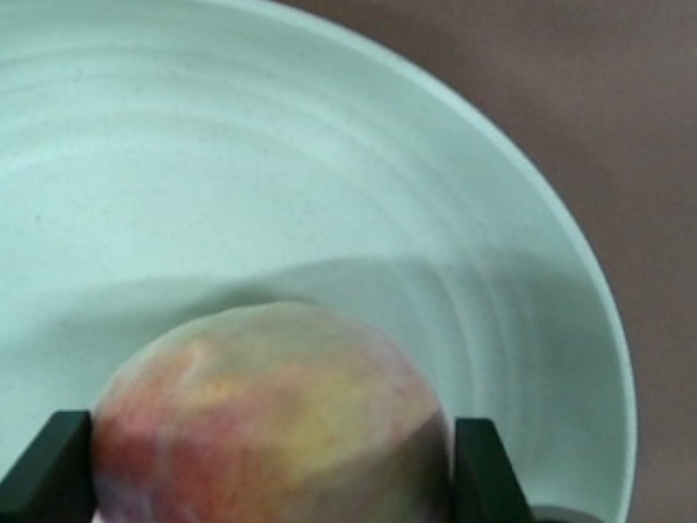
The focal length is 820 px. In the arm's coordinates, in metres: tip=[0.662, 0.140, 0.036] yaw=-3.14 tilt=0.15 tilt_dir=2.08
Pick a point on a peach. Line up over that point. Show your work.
Peach: pixel (273, 456)
Spot straight below the gripper: (279, 448)
Gap right in the image ≈ -0.001 m
Gap up in the image ≈ 0.016 m
Image right, in the arm's axes = (cos(yaw), sin(yaw)) = (cos(-3.14), sin(-3.14)) = (-1.000, -0.002)
Image up, in the arm's axes = (-sin(yaw), cos(yaw)) = (0.002, -1.000)
Move = gap right × image right + gap up × image up = -0.001 × (-1.000, -0.002) + 0.016 × (0.002, -1.000) = (0.001, -0.016) m
Goal = tip + move = (0.662, 0.140) + (0.001, -0.016) = (0.663, 0.124) m
Length of the move = √(0.001² + (-0.016)²) = 0.016 m
Lined up before moving (within 0.02 m)? 0.016 < 0.02, so yes
